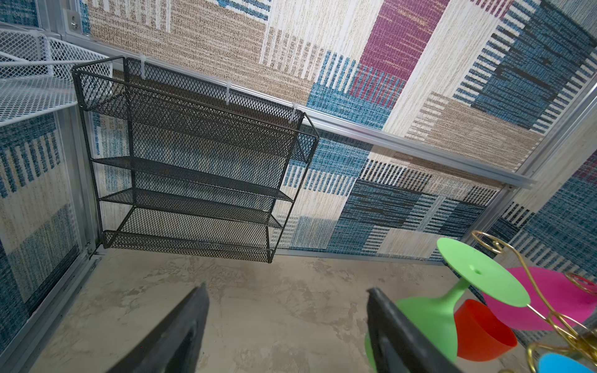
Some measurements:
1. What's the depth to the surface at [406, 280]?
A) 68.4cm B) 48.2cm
A
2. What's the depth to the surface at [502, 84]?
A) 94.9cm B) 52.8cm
B
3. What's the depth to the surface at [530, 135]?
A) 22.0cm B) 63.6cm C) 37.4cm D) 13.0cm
B
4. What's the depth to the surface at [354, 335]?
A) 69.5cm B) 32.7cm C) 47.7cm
C
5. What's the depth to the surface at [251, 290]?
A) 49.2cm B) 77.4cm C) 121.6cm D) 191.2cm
A
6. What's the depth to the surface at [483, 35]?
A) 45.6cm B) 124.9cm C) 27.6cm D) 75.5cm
A
